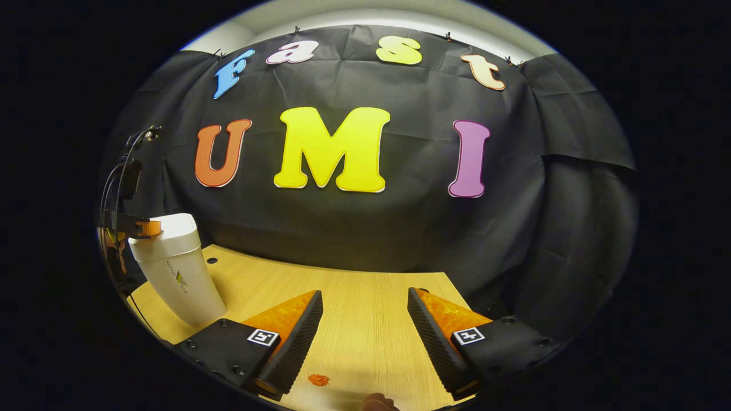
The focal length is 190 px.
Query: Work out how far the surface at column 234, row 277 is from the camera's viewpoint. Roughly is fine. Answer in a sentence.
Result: The camera is 498 mm from the surface at column 234, row 277.
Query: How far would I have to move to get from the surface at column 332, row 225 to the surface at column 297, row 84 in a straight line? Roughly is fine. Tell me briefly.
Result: I'd say 603 mm.
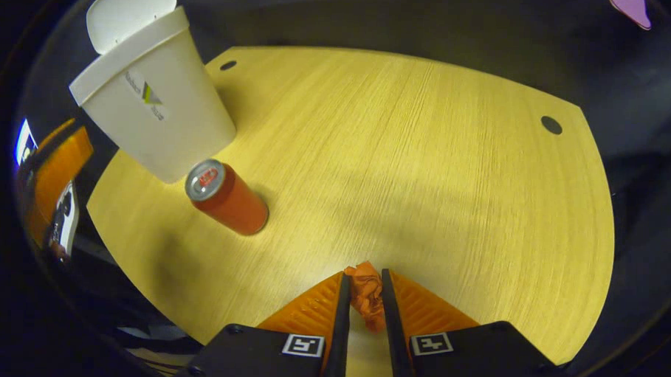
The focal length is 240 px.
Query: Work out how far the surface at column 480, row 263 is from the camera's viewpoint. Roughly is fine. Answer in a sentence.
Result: The camera is 236 mm from the surface at column 480, row 263.
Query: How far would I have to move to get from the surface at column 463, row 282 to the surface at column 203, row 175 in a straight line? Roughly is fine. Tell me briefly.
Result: I'd say 314 mm.
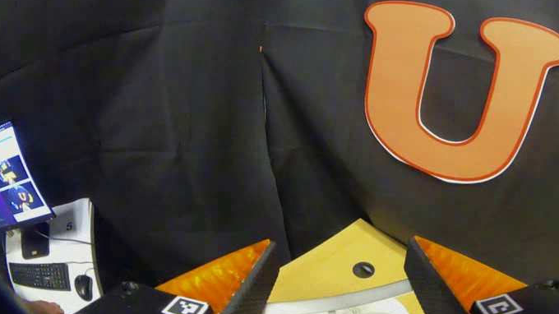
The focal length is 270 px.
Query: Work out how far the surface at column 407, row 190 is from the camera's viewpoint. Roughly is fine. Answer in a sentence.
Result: The camera is 411 mm from the surface at column 407, row 190.
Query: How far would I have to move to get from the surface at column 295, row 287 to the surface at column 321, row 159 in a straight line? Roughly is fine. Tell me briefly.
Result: I'd say 402 mm.
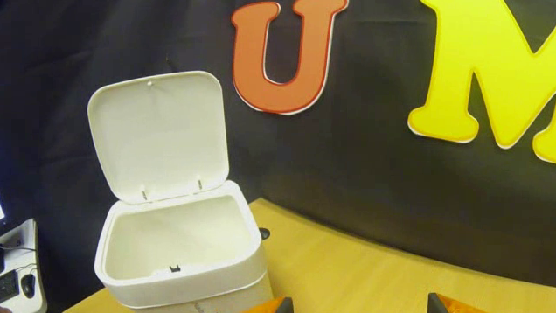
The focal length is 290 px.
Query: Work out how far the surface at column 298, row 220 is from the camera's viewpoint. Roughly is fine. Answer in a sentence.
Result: The camera is 773 mm from the surface at column 298, row 220.
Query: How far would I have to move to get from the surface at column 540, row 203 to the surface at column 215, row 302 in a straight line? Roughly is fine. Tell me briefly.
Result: I'd say 507 mm.
